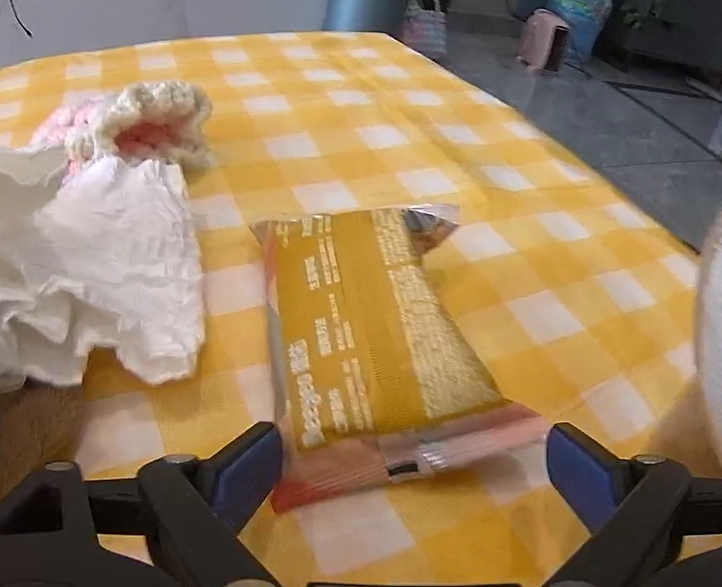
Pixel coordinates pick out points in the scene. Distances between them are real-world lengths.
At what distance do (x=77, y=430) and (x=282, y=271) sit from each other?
0.301 feet

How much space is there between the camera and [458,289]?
248 mm

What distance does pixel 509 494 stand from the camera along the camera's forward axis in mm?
175

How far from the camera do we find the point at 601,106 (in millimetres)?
1803

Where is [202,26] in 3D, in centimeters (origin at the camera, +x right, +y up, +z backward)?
(-47.4, 77.1, -143.6)

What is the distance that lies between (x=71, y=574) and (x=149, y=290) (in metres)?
0.15

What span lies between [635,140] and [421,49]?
0.77m

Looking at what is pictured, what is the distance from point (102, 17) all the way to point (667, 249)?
1509 millimetres

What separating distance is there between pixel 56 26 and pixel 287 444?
60.36 inches

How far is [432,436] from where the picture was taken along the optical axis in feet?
0.54

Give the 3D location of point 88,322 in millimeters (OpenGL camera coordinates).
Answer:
(-88, -9, -162)

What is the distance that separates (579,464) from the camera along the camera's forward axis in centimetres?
11.1

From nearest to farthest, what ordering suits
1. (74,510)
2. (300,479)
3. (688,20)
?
(74,510) → (300,479) → (688,20)

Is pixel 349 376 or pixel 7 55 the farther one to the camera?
pixel 7 55

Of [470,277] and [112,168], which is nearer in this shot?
[112,168]

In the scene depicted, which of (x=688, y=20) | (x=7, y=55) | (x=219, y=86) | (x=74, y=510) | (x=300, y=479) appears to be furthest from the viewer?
(x=688, y=20)

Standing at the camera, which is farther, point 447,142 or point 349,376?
point 447,142

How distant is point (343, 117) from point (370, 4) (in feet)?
4.18

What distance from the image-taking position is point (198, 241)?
244 mm

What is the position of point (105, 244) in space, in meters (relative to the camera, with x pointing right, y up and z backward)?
(-0.101, 0.019, -0.202)

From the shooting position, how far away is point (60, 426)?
149 mm

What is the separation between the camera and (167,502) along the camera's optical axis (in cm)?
8.7

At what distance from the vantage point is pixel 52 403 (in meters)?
0.15
